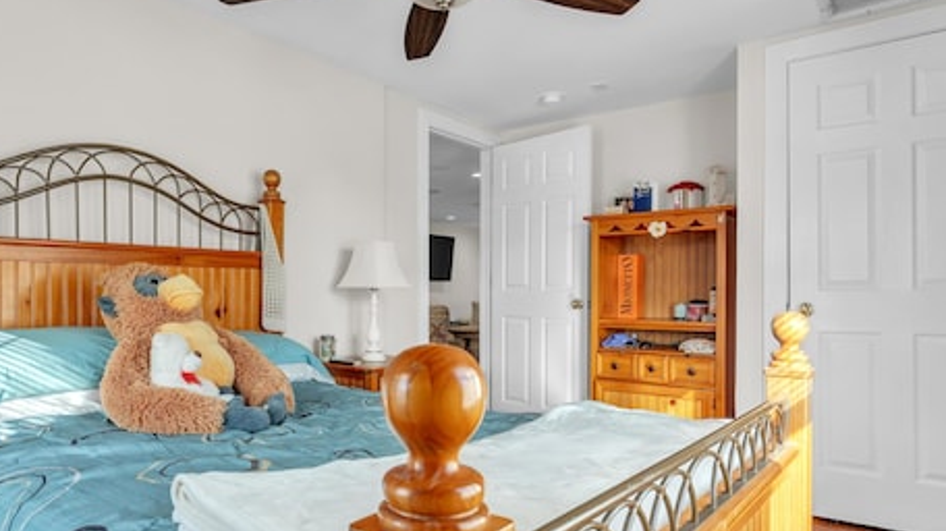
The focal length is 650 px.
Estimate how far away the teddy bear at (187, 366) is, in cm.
199.5
